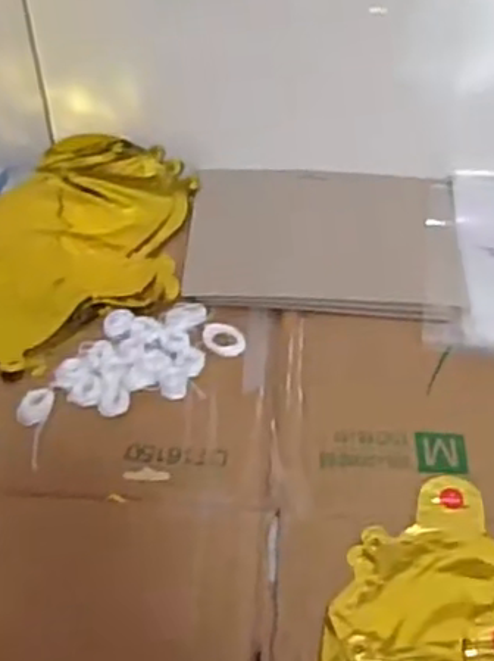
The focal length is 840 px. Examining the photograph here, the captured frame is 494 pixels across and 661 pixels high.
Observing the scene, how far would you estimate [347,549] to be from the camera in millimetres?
498

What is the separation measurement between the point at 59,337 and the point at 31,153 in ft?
0.729

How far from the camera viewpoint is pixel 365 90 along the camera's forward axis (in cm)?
76.5

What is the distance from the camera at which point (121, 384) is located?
1.894ft

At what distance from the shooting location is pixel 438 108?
76.0 centimetres

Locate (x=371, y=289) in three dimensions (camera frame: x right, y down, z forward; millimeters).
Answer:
(121, -40, 806)

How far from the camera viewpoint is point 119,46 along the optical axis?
27.83 inches

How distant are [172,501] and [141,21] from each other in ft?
1.317

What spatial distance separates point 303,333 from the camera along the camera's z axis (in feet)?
2.032

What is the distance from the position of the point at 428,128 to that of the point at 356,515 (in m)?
0.410

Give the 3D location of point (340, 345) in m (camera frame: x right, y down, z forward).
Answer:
(0.069, 0.011, 0.612)

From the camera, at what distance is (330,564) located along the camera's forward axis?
0.492 meters

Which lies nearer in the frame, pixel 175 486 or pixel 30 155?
pixel 175 486

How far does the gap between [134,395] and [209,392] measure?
0.163 ft

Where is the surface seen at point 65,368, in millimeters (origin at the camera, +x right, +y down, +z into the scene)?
(-119, 26, 585)

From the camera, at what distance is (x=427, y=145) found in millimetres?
778

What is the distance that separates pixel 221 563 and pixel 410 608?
0.368 ft

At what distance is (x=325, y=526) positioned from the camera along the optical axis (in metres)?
0.509
